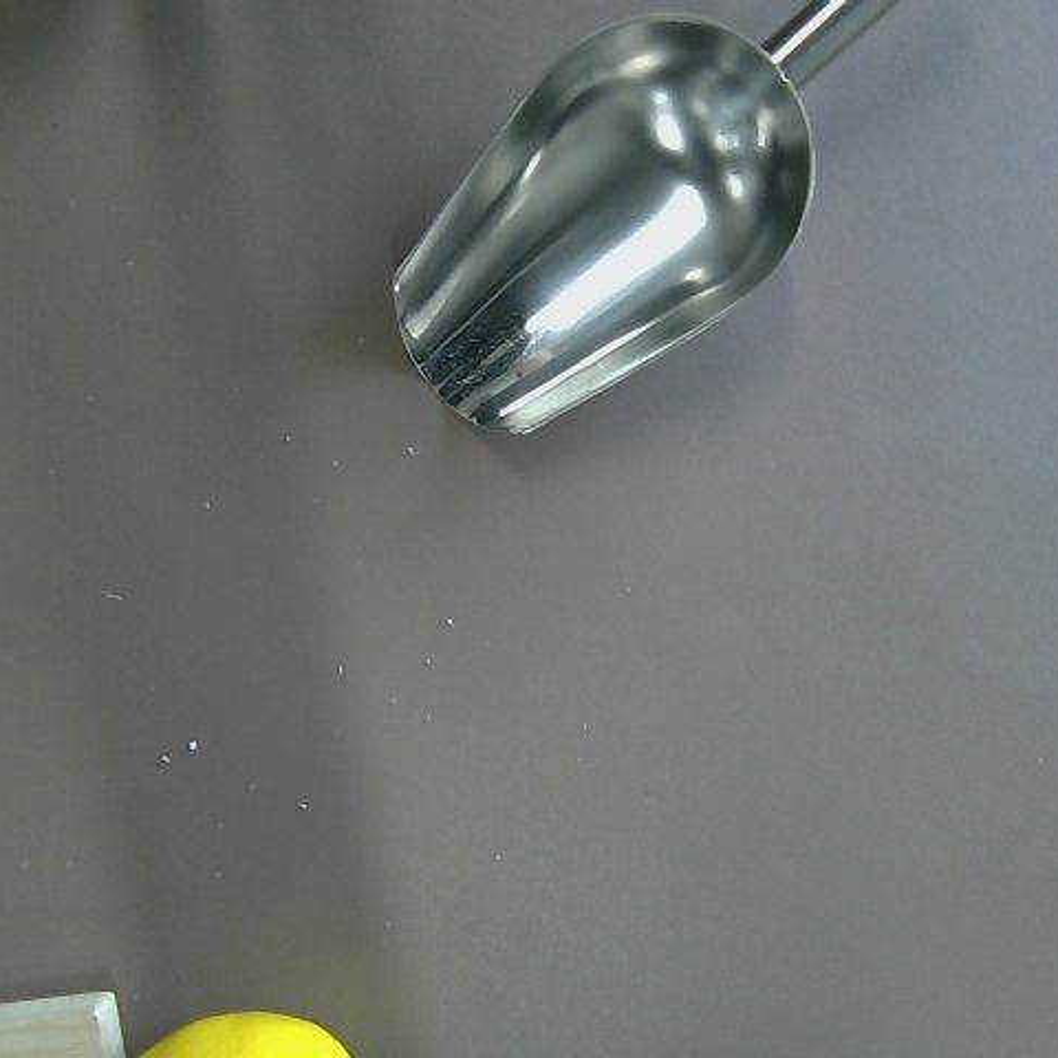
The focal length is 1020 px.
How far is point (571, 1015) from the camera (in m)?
0.37
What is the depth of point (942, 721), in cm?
36.9
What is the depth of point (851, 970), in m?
0.37
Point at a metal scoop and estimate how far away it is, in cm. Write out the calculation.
Location: (611, 219)
Endpoints: (530, 93), (766, 278)
Apparent span = sqrt((766 - 530)^2 + (278 - 93)^2) = 300 px
Real span ≈ 9.7 cm
Depth = focal length * real span / apparent span = 1020 * 9.7 / 300 = 33.0 cm
